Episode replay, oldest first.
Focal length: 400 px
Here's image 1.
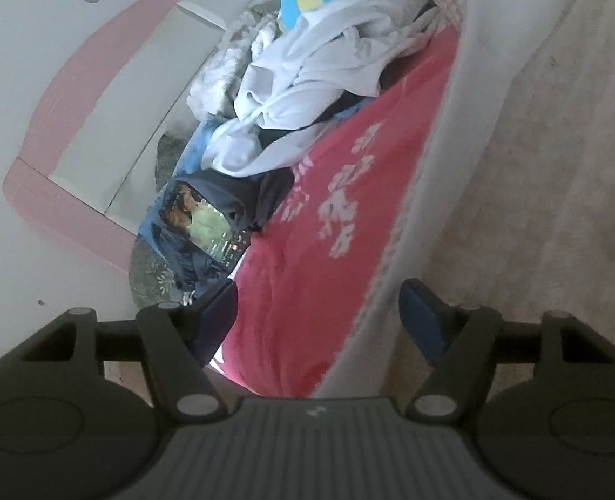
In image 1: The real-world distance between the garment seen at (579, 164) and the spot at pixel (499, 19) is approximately 14 centimetres.
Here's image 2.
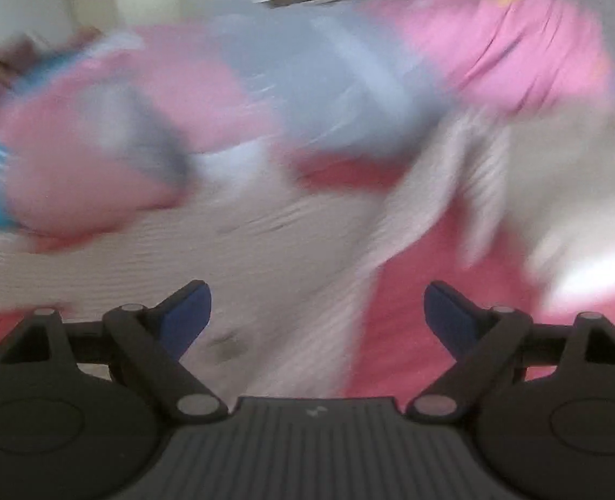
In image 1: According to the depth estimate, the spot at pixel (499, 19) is 22 centimetres from the camera.
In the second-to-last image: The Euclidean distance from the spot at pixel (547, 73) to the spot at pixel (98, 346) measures 25 centimetres.
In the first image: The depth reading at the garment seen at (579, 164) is 15 centimetres.
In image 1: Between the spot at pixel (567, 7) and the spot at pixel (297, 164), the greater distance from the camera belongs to the spot at pixel (297, 164).
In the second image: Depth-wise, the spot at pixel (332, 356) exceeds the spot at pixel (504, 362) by 29 centimetres.
